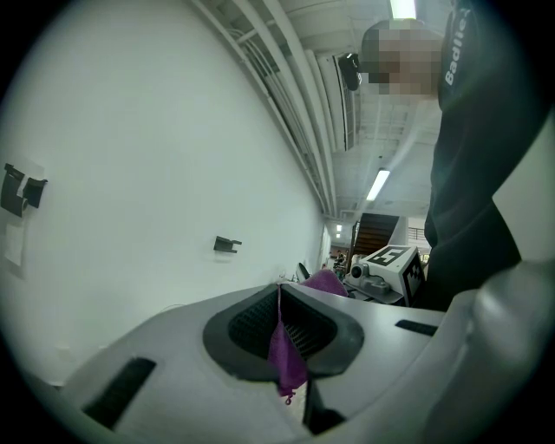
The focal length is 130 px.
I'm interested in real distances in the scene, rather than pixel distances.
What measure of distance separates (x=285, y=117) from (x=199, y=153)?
4.084 ft

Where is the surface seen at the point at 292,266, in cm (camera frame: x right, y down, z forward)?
(26.7, 81.0, 225.5)

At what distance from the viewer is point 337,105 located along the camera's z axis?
3.545ft

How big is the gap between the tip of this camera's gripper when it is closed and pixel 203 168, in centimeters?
83.6

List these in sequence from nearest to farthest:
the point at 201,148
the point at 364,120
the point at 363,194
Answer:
1. the point at 201,148
2. the point at 364,120
3. the point at 363,194

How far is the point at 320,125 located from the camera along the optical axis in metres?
1.28

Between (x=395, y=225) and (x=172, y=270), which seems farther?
(x=395, y=225)

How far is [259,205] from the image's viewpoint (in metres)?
1.25

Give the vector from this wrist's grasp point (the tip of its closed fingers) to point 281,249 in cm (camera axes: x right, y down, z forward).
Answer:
(4.3, 33.3, 166.5)

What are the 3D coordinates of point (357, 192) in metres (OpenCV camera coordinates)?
(2.023, -0.739, 2.985)

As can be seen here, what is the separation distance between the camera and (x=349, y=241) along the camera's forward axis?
436.4cm

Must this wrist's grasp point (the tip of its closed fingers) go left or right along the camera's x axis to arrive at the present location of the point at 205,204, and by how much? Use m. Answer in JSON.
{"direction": "left", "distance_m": 0.455}

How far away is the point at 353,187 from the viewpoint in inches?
113.60

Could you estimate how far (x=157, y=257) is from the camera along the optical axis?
0.51m

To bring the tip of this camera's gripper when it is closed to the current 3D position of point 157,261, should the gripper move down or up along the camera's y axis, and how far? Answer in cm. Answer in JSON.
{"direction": "down", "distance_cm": 14.9}

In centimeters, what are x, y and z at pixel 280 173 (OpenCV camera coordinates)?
(3.5, -59.7, 156.5)

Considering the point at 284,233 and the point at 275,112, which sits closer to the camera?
the point at 275,112

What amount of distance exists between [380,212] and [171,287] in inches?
187.02

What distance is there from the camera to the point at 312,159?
200.7 cm

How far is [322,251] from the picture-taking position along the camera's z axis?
12.846ft

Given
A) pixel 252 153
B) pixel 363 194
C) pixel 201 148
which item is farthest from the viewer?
pixel 363 194

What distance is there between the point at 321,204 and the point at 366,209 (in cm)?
147.7

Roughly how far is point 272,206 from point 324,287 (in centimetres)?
136.9

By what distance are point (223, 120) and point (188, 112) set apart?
269 mm

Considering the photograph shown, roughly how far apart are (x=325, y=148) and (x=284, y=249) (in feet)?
5.03

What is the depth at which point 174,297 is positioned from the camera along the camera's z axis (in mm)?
577

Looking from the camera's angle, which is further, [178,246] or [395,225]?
[395,225]
